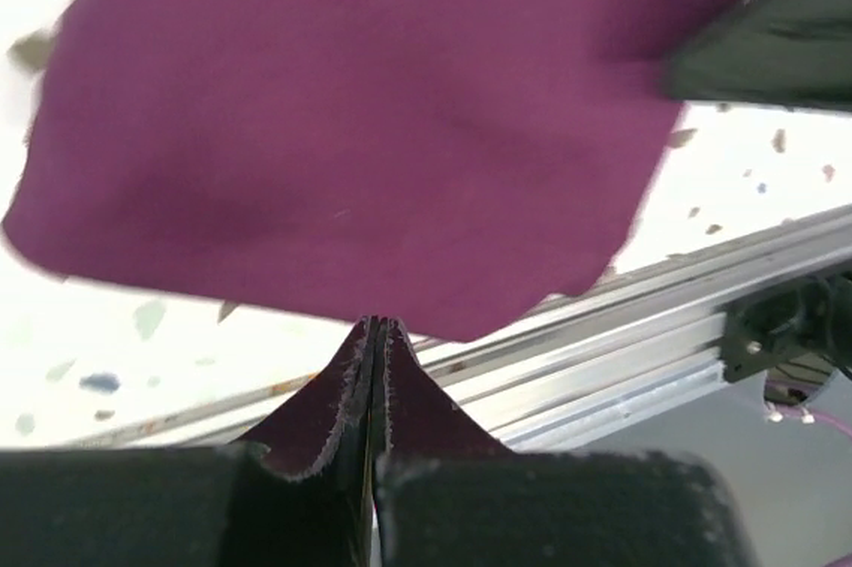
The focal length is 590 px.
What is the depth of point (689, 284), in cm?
38.5
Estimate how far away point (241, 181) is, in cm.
17.7
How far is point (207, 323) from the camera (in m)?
0.266
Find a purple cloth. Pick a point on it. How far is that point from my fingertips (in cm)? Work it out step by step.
Where the fingertips would meet: at (381, 324), depth ≈ 14.8 cm
Purple cloth: at (349, 92), depth ≈ 18.3 cm
Forward = object depth - fingertip depth = 18.3 - 14.8 = 3.5 cm
Right of the fingertips ≈ -1.2 cm
Down from the fingertips ≈ -6.7 cm
Straight-line distance = √(forward² + right² + down²) = √(3.5² + (-1.2)² + (-6.7)²) = 7.7 cm
